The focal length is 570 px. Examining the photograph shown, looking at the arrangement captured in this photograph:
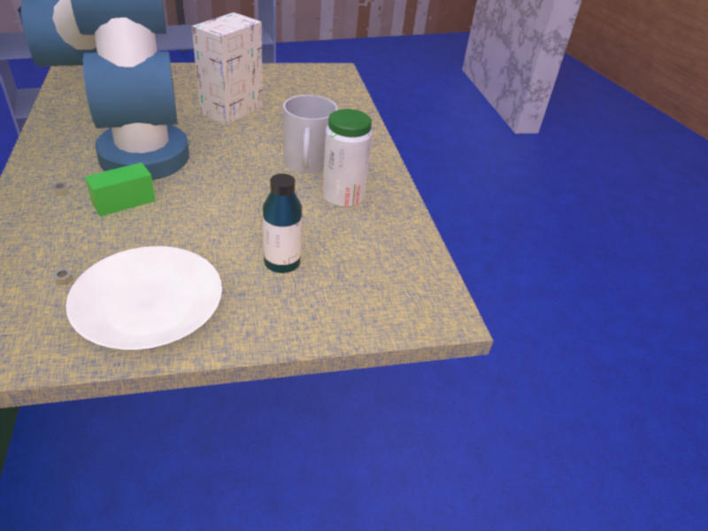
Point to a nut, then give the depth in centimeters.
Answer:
[63, 276], 71.3 centimeters

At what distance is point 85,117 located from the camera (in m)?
1.018

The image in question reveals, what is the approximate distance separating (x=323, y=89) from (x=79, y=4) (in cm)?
52.5

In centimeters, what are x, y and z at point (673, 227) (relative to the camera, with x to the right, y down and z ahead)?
(124.6, -14.7, 222.5)

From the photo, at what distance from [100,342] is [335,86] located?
788mm

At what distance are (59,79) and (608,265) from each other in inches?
69.33

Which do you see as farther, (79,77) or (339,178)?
(79,77)

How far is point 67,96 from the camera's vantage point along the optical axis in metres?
1.069

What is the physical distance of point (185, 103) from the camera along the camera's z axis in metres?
1.088

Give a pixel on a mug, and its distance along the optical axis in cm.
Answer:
(305, 132), 87.3 cm

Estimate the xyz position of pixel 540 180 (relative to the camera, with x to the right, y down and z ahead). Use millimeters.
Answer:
(784, -356, 2405)

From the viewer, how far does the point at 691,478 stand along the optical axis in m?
1.402

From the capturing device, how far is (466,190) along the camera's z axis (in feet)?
7.543

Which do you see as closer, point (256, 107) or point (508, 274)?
point (256, 107)

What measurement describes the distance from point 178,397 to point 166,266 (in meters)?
0.823

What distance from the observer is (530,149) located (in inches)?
102.76

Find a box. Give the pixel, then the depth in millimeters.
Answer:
(228, 66), 981 millimeters

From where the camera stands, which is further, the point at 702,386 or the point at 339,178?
the point at 702,386

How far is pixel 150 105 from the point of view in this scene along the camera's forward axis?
0.823 m

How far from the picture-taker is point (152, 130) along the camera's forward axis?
0.867 metres

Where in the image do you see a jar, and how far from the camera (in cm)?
(346, 157), 81.3 cm
